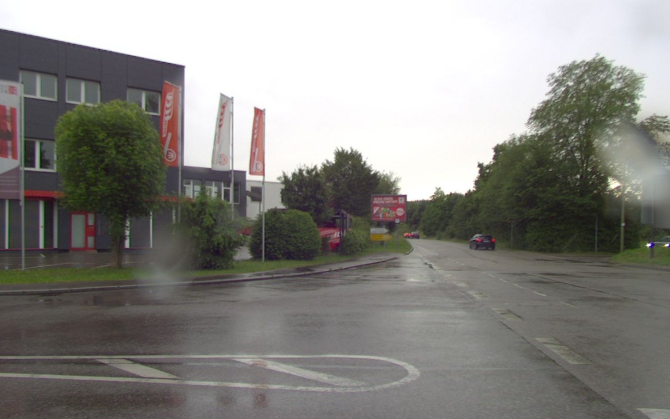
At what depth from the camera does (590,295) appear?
40.5ft

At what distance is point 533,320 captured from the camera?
848 cm

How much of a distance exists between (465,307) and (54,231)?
2683 centimetres

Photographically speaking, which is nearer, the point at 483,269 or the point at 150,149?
the point at 150,149

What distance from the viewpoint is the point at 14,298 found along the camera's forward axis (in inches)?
463

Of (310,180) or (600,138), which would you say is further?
(600,138)

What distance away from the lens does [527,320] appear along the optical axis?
8.65m

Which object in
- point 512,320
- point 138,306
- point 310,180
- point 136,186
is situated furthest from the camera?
point 310,180

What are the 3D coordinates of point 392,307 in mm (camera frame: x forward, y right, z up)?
(10236, 1165, -1940)

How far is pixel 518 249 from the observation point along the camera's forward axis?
164 feet

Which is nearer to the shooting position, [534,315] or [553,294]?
[534,315]

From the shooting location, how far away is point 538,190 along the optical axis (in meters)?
43.8

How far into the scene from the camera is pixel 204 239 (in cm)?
1891

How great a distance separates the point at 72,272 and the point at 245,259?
9.49 meters

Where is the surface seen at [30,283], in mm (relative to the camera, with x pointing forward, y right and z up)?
(13770, -8589, -2013)

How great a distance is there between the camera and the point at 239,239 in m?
19.8

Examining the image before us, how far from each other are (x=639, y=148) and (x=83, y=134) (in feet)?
130

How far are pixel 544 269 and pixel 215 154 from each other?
14.8 meters

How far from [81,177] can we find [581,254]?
37520 millimetres

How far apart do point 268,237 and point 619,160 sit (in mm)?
33062

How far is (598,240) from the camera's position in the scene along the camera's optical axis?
43129 mm

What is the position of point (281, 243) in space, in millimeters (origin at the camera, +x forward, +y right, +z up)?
(24991, -2668, -1673)

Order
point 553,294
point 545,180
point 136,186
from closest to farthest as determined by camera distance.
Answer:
point 553,294 < point 136,186 < point 545,180
